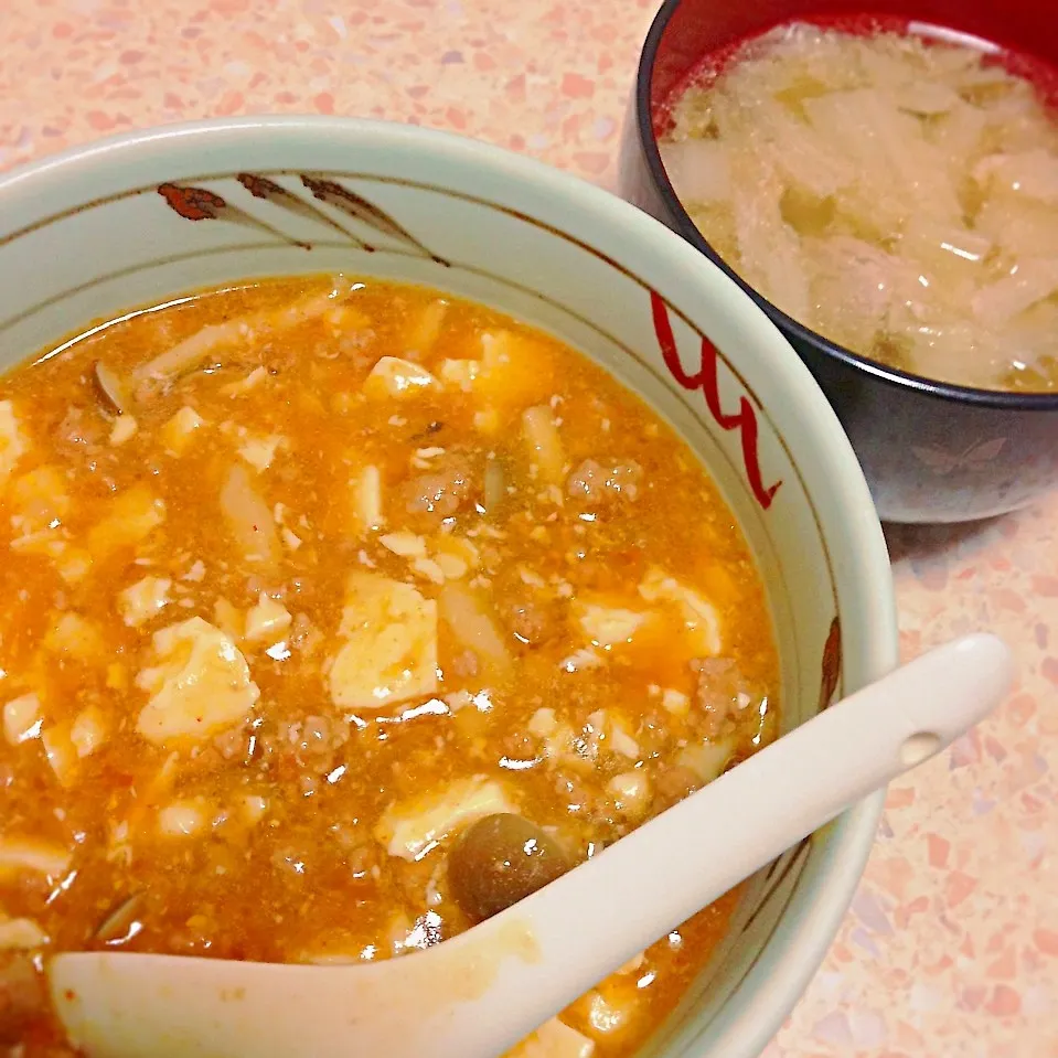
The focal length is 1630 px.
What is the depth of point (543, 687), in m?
0.27
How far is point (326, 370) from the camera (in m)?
0.30
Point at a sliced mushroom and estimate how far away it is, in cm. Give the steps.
Position in the image: (502, 864)
Endpoints: (451, 888), (554, 839)
Size in the image = √((554 − 451)² + (888 − 839)²) = 114 px
True size ≈ 1.8 cm
Depth = focal length × true size / size in the image = 1630 × 1.8 / 114 = 25.7 cm
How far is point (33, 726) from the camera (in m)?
0.27
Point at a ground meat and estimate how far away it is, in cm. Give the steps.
Position in the image: (720, 692)
Endpoints: (716, 658), (723, 729)
Size in the image = √((723 − 716)² + (729 − 658)²) = 71 px
True size ≈ 1.2 cm
Depth = focal length × true size / size in the image = 1630 × 1.2 / 71 = 27.5 cm
